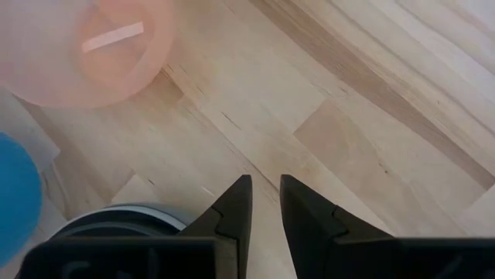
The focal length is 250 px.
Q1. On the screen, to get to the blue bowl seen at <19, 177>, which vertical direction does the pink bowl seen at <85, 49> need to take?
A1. down

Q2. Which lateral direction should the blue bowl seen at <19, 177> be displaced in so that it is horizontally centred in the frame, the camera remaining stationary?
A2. right

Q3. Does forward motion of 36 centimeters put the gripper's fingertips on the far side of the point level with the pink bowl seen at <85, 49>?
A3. yes

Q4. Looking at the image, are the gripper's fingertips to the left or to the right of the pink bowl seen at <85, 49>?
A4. right

